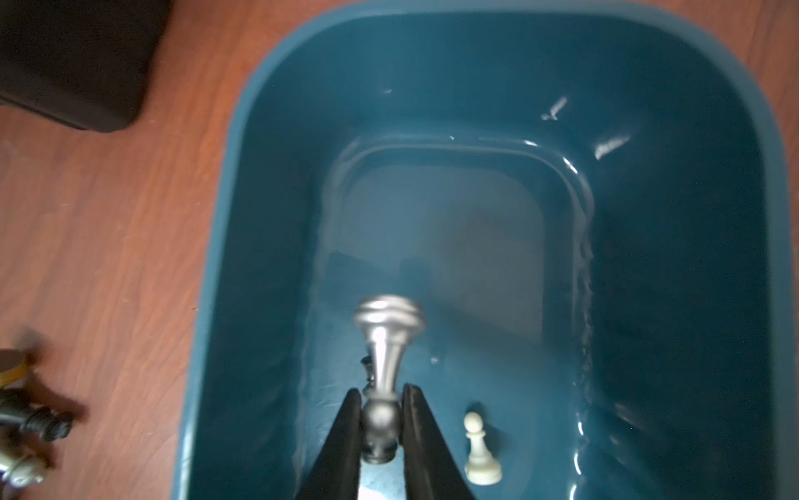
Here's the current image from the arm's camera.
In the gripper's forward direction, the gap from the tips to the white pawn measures 0.9 cm.
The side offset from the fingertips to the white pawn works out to 4.2 cm to the right.
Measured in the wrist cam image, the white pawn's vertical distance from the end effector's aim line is 5.2 cm down.
